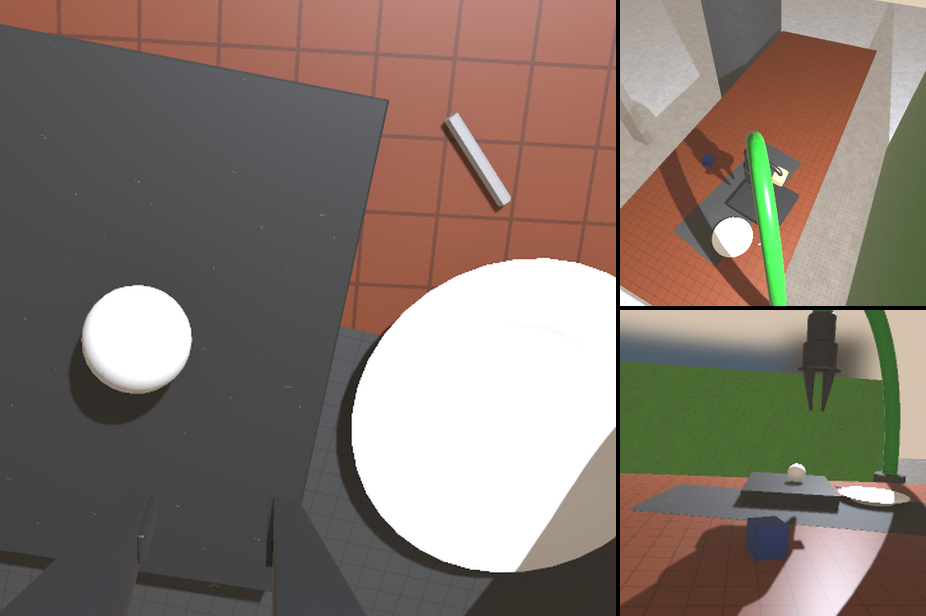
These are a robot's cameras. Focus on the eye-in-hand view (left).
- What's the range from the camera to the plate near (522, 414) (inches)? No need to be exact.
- Around 13 in.
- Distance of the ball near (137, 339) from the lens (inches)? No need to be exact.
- The camera is 10 in from the ball near (137, 339).
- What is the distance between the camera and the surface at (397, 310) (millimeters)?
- Around 323 mm.
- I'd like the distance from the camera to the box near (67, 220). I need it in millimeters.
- Close to 278 mm.
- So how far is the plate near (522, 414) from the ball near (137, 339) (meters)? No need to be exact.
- Somewhere around 0.18 m.
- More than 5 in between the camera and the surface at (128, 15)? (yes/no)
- yes
